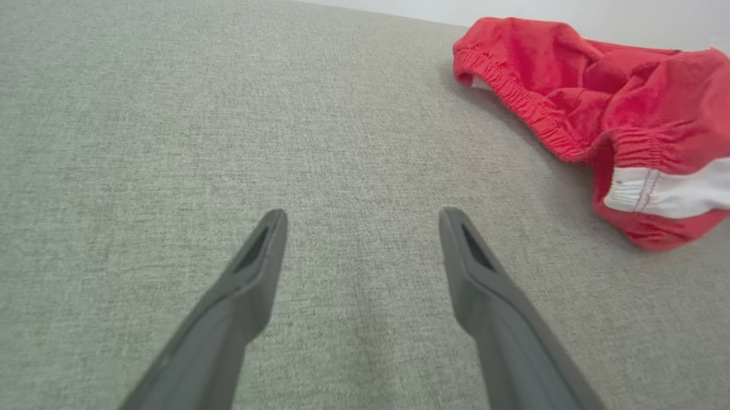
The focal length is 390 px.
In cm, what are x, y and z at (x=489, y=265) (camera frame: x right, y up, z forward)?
(2.7, -1.3, 8.5)

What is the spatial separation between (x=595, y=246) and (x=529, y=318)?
6.00 inches

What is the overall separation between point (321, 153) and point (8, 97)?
0.15 metres

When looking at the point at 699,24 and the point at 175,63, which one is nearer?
the point at 175,63

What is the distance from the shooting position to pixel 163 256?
136mm

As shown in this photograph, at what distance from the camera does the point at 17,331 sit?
0.365 feet

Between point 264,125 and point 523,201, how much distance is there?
13.8cm

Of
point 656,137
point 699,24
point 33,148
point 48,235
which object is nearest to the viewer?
point 48,235

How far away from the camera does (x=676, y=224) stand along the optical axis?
184 millimetres

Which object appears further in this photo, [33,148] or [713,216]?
[713,216]

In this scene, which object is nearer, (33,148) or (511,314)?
(511,314)

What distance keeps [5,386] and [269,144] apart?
126mm

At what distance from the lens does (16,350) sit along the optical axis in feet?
0.35

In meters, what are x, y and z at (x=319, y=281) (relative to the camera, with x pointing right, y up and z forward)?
(-0.017, -0.029, 0.146)

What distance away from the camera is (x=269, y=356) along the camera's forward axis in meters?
0.13

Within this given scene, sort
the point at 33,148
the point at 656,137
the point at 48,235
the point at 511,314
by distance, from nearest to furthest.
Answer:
the point at 511,314, the point at 48,235, the point at 33,148, the point at 656,137

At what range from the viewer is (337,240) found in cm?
15.8

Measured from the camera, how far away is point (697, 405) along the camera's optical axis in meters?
0.16

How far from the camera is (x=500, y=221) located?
0.619 feet

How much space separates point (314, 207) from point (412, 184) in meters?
0.05

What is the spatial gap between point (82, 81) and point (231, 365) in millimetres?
185

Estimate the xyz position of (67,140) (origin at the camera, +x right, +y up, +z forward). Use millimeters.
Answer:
(-127, 27, 157)

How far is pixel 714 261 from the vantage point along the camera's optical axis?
8.43 inches
